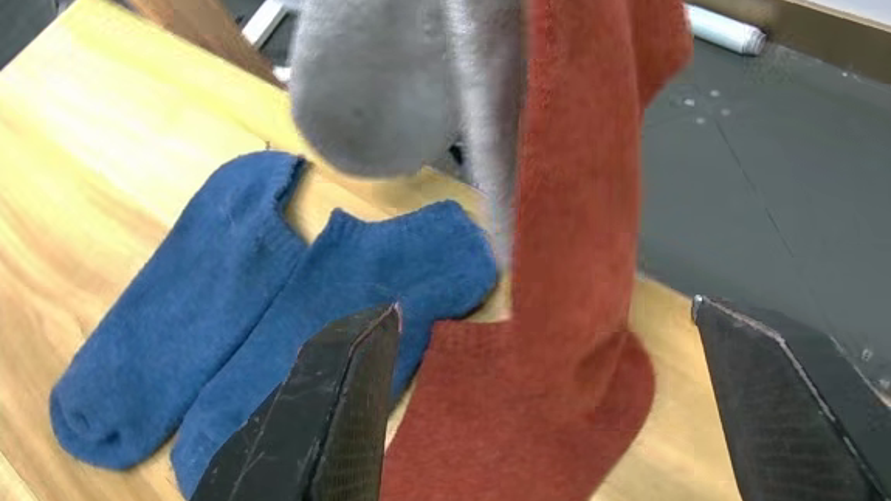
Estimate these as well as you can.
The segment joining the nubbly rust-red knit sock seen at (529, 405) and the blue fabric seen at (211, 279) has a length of 0.179 m.
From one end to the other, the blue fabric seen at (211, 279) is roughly 0.176 m.
